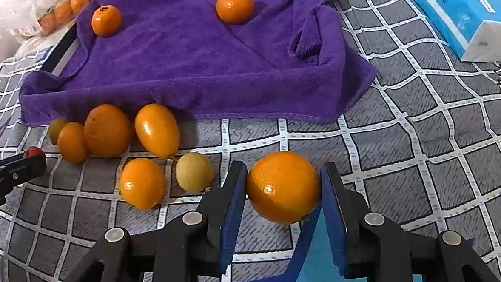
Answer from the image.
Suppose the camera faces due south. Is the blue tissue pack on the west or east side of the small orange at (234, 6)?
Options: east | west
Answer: west
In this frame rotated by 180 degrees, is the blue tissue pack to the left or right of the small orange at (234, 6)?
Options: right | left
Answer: left
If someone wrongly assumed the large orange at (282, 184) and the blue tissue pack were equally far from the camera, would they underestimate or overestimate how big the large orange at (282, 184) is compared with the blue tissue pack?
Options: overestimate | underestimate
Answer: overestimate
